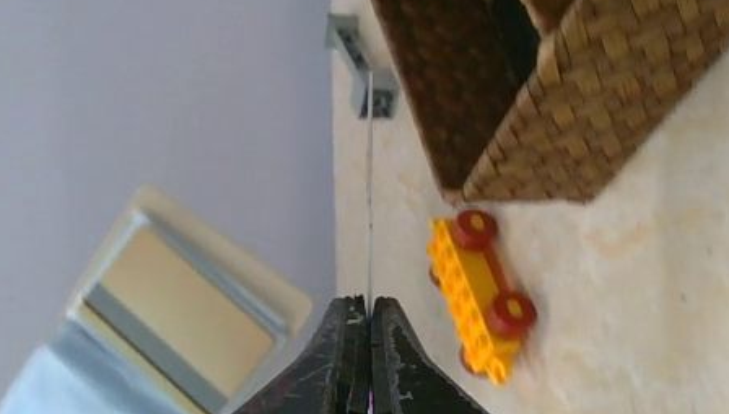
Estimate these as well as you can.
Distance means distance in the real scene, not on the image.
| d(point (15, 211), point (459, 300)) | 51.0 centimetres |
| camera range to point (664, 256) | 30.8 centimetres |
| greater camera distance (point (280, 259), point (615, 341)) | point (280, 259) |
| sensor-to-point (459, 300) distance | 43.4 centimetres |
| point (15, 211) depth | 72.6 centimetres |
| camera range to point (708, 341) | 28.6 centimetres |
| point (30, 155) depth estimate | 72.7 centimetres |
